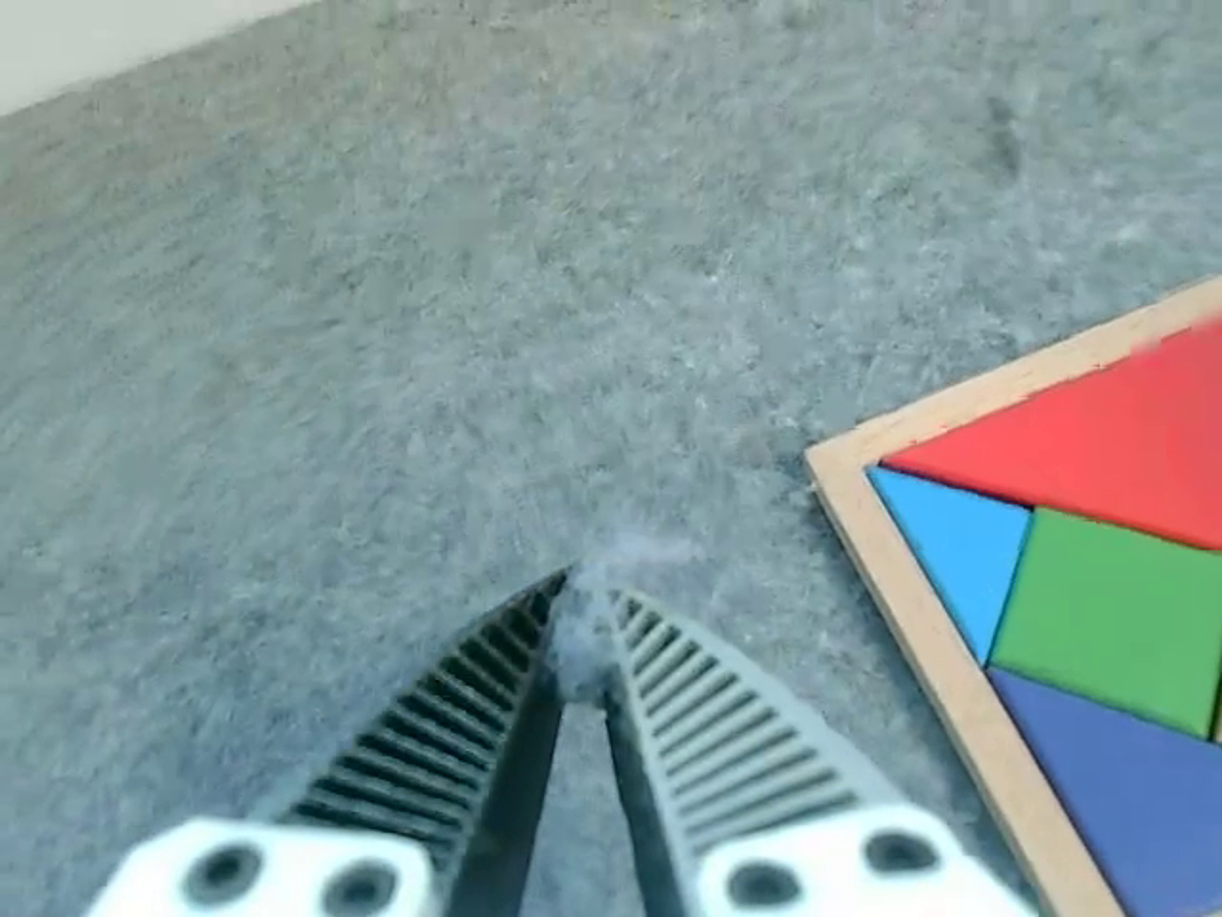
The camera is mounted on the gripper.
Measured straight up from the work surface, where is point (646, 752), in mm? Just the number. 87
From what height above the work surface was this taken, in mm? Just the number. 180
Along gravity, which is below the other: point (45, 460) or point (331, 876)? point (45, 460)
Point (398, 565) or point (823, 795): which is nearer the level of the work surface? point (398, 565)
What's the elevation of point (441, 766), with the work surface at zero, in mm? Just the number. 93
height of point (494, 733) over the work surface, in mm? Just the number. 88
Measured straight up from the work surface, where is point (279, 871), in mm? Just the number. 109
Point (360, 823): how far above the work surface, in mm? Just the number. 101
